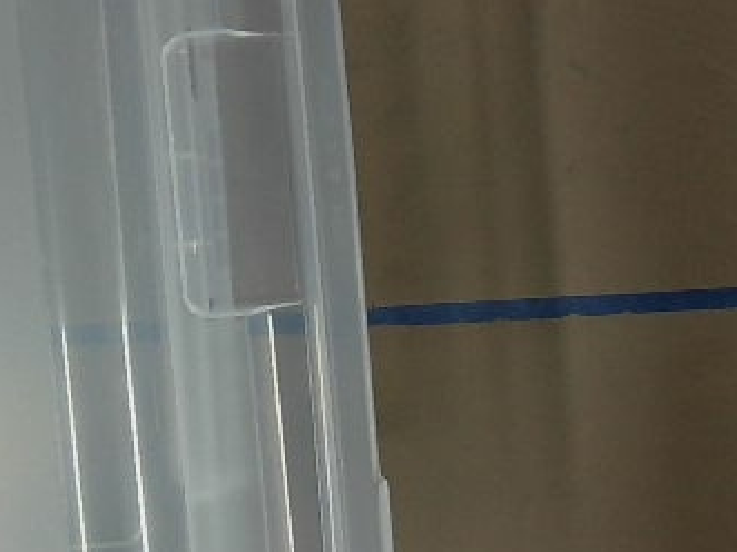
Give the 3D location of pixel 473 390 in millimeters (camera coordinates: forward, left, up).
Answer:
(509, -50, -55)

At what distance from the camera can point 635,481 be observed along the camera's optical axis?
52.1cm

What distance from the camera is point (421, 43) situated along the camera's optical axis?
0.499 metres

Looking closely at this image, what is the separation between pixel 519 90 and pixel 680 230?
10.3 cm

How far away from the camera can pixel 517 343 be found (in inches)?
20.10

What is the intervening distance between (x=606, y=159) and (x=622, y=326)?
0.081 meters

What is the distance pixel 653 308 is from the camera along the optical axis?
1.700 ft

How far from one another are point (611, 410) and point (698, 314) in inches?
2.45

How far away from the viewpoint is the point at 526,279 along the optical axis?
510 mm

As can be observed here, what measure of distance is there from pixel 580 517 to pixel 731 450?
0.080 meters

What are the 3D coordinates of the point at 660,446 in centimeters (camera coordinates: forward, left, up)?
(52.1, -14.0, -8.3)

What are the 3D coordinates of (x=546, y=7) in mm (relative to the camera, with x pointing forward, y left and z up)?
(505, -84, 127)

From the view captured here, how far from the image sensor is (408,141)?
0.500 meters

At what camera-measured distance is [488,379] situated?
0.509 metres

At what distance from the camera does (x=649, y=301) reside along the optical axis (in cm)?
51.8

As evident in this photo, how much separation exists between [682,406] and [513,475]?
3.48 inches

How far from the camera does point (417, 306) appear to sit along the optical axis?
0.504m
